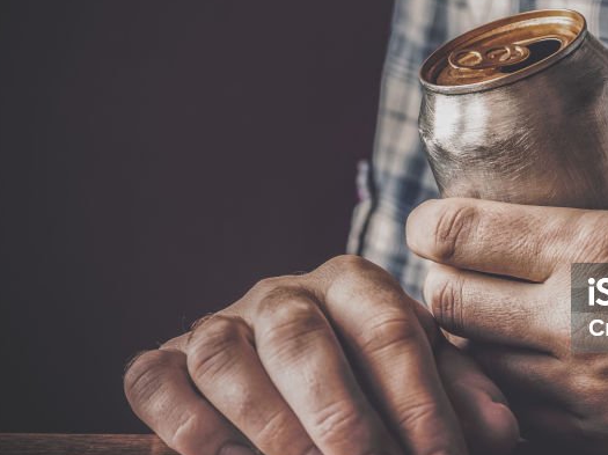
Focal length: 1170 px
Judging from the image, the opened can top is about 5.5 centimeters long.
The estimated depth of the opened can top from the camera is 37.0 centimeters.
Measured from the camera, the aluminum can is 34.4 centimeters away.
